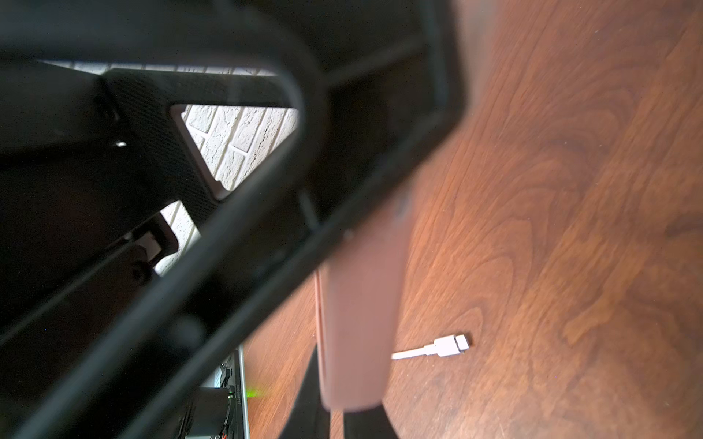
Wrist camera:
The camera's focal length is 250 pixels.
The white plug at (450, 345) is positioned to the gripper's right.
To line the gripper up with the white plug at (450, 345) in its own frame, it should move 7.6cm to the right and 6.3cm down.
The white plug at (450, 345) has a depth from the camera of 17.0cm.
